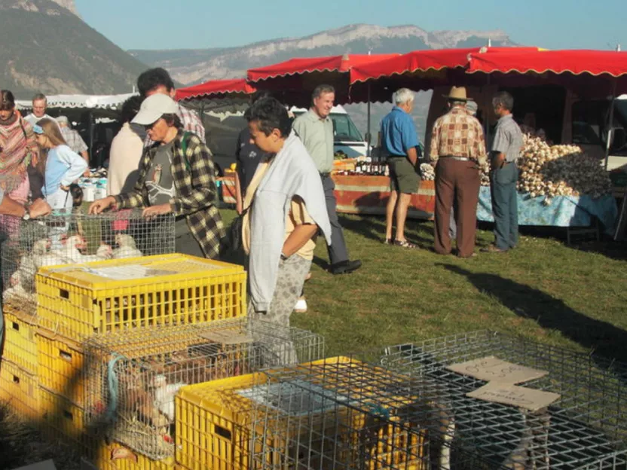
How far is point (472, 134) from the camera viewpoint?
9.47 meters

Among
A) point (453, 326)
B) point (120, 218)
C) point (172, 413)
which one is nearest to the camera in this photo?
point (172, 413)

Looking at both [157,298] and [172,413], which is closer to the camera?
[172,413]

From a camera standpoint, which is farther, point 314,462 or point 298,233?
point 298,233

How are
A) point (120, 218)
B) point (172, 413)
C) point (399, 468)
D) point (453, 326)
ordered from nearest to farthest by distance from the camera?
1. point (399, 468)
2. point (172, 413)
3. point (120, 218)
4. point (453, 326)

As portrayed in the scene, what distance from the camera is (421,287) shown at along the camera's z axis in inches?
325

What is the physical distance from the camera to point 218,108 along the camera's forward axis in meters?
24.4

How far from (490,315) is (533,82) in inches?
304

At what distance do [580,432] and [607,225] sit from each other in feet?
28.2

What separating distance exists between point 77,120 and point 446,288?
80.8 feet

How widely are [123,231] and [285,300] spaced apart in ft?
4.35

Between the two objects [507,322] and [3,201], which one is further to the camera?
[507,322]

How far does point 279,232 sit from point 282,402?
1316 millimetres

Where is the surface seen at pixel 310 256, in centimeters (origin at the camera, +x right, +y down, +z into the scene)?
(-2, 12, 451)

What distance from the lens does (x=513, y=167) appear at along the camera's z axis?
10.3 metres

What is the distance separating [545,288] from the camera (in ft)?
27.0

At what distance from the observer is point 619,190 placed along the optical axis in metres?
11.6

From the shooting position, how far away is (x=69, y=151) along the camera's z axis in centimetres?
765

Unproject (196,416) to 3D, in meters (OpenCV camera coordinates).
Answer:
(-0.47, 0.73, 3.21)

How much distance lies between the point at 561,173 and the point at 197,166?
295 inches

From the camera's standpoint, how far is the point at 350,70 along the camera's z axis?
13117 mm

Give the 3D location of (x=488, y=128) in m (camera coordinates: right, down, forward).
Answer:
(3.08, -1.88, 14.33)

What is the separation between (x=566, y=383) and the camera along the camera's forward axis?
3058mm
